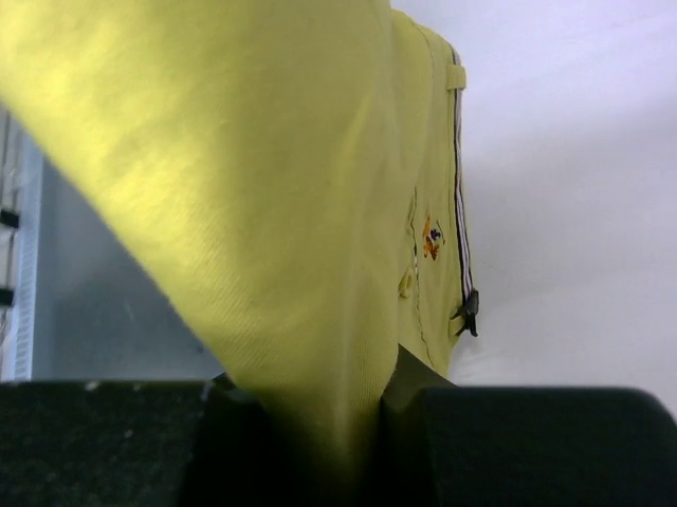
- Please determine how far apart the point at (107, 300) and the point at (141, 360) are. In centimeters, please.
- 10.3 centimeters
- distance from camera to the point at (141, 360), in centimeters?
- 49.5 centimeters
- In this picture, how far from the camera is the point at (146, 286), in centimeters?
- 52.8 centimeters
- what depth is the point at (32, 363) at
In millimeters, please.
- 536 millimeters
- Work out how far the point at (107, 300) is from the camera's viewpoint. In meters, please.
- 0.537 meters
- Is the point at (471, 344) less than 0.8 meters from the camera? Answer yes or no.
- Yes
